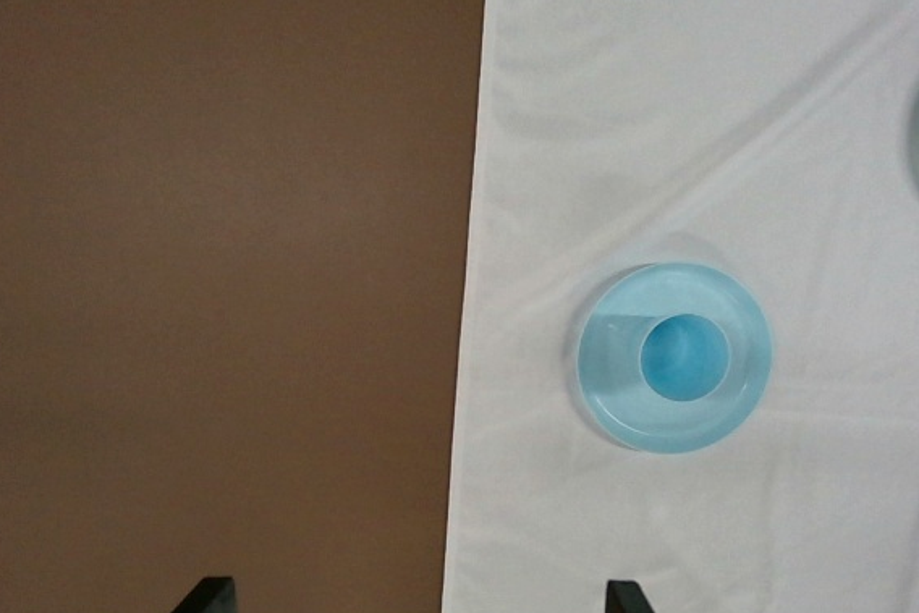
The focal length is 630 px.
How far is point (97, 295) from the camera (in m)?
0.611
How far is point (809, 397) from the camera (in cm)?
61.1
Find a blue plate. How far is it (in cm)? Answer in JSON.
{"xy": [604, 330], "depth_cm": 60.1}
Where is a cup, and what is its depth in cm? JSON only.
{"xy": [681, 353], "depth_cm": 59.4}
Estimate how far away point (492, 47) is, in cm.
56.2
